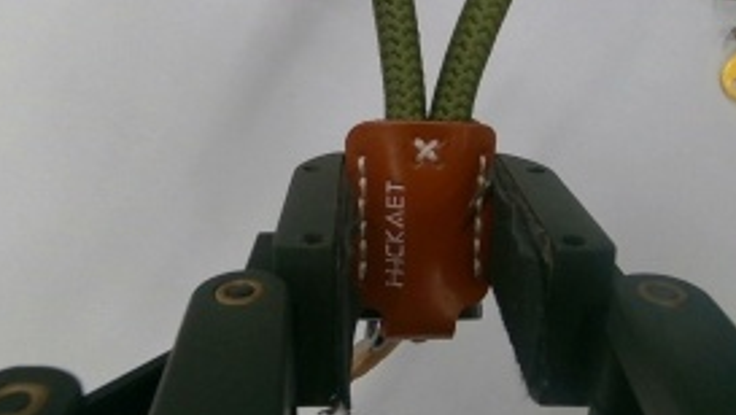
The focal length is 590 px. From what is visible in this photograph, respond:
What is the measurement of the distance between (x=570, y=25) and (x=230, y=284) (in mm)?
233

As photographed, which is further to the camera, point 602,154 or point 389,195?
point 602,154

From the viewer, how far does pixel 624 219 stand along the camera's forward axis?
25.7cm

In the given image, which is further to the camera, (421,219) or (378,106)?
(378,106)

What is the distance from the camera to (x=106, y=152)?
269 mm

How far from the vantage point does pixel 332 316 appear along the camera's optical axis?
3.19 inches

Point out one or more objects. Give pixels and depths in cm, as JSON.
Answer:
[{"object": "orange-brown leather tag", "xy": [421, 225], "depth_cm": 10.3}]

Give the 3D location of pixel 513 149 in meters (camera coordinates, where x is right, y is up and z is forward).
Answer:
(0.065, 0.026, 0.261)

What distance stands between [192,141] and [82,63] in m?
0.064

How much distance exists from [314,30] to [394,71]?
0.571 ft

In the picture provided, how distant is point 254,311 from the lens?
74 mm

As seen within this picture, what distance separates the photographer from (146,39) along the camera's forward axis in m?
0.272

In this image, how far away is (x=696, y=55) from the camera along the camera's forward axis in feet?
0.848

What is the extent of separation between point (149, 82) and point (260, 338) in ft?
0.759

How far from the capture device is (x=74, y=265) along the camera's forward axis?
0.876ft

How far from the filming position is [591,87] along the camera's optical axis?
0.260 m

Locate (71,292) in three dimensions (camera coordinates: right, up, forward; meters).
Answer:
(-0.134, -0.039, 0.266)
